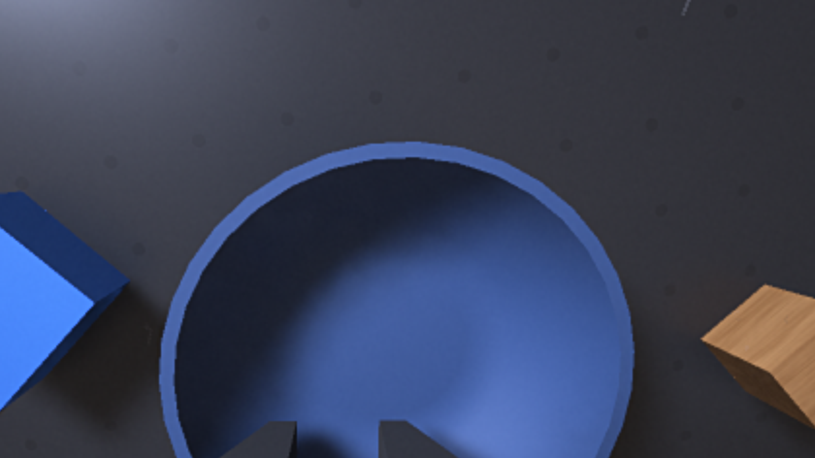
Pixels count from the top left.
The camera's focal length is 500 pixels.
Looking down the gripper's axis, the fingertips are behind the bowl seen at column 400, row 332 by 1 cm.
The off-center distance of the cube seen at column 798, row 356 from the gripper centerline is 11 cm to the right.
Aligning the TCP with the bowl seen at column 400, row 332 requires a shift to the right.
